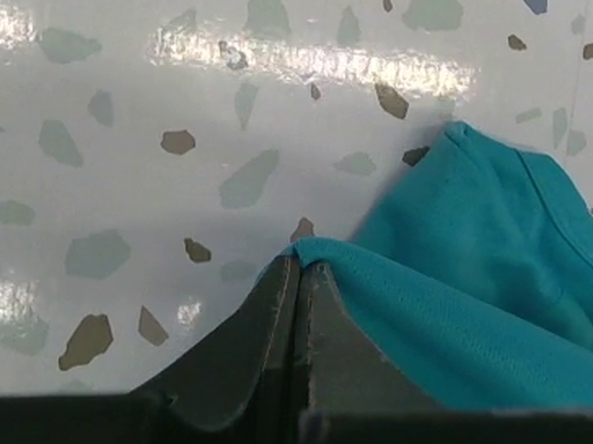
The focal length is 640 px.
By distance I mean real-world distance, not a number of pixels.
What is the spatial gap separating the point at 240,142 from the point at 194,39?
3.5 cm

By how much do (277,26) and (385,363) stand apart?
139 millimetres

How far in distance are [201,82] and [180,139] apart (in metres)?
0.019

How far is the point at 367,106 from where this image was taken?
209 millimetres

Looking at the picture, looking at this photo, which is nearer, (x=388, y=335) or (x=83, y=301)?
(x=388, y=335)

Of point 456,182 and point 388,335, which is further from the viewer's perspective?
point 456,182

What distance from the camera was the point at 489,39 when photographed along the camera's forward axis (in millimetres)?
214

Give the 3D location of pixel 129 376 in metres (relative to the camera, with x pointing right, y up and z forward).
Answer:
(-0.053, -0.049, 0.210)

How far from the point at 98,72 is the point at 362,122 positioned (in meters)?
0.084

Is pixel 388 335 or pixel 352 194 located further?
pixel 352 194

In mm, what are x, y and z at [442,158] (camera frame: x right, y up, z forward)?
(50, 22, 213)

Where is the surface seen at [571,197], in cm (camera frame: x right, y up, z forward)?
(10.0, 0.9, 22.6)

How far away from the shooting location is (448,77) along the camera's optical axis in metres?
0.213

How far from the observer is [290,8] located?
0.198m

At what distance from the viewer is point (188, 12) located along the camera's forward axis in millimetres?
191

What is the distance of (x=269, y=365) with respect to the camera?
87 mm

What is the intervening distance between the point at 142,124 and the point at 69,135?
0.021 metres

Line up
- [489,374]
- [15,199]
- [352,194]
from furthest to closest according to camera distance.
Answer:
[352,194] → [15,199] → [489,374]

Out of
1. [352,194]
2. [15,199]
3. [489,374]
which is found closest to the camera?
[489,374]

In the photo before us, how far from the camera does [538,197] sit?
0.222m

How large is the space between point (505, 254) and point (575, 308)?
1.59 inches

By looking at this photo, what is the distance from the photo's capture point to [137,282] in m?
0.204

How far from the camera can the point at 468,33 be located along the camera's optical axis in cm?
21.2
